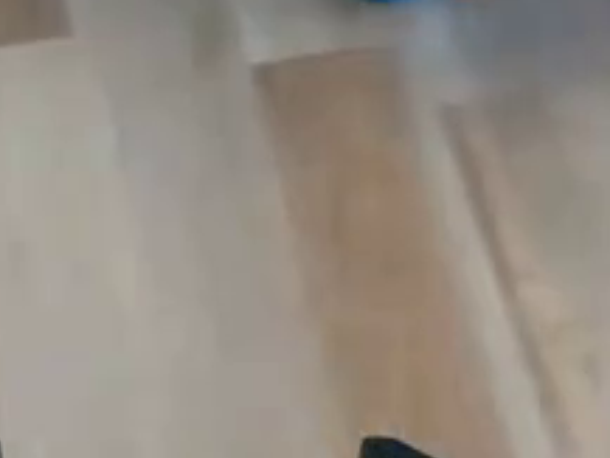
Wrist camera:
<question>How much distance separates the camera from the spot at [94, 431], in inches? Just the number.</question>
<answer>7.8</answer>
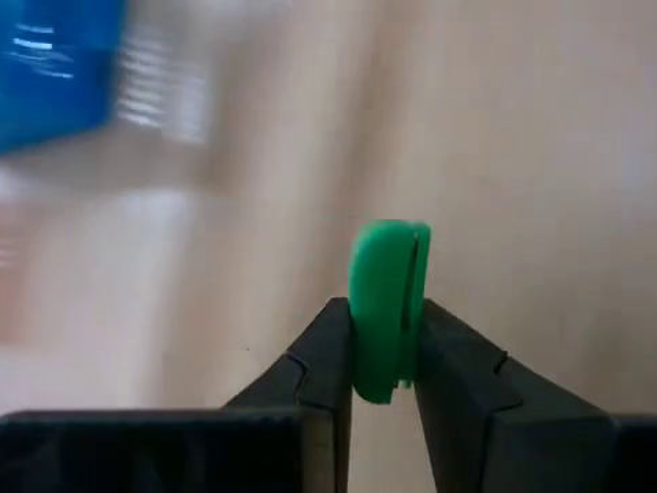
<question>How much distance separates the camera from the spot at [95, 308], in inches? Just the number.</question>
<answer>7.6</answer>
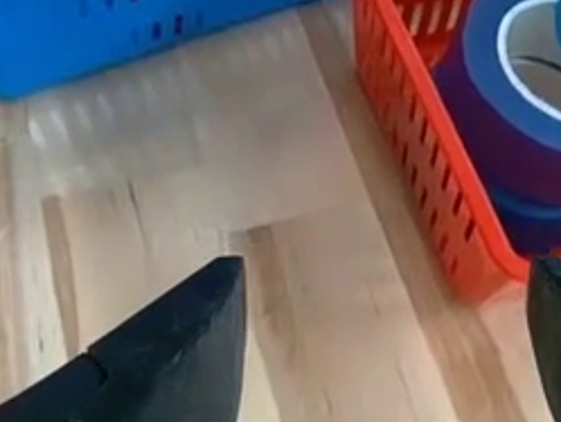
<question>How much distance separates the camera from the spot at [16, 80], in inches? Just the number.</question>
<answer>8.2</answer>
